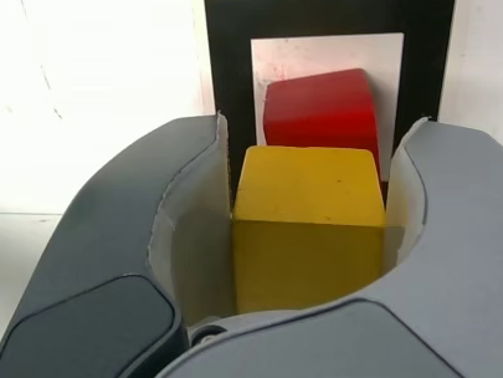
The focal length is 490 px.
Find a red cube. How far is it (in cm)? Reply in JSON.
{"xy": [318, 111], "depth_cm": 17.5}
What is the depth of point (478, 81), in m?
0.199
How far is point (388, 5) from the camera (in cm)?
18.9
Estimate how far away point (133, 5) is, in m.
0.201
